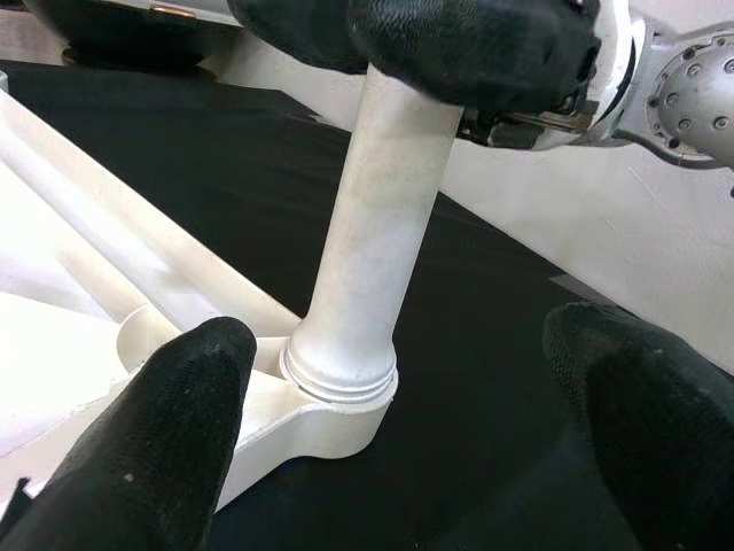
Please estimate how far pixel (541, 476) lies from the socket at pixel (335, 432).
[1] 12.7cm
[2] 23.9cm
[1]
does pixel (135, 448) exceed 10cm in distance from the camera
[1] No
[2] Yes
[1]
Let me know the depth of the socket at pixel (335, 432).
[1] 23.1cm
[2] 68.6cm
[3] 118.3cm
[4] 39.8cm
[1]
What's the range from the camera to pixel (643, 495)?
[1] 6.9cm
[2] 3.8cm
[1]
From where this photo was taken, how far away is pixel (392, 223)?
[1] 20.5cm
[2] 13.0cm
[1]
